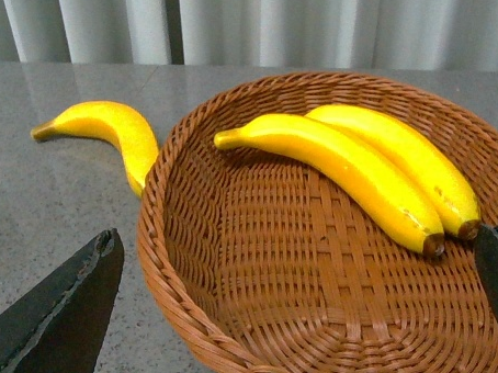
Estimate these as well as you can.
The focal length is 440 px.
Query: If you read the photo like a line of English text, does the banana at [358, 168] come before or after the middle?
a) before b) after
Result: b)
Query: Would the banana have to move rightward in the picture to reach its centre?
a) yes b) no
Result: b)
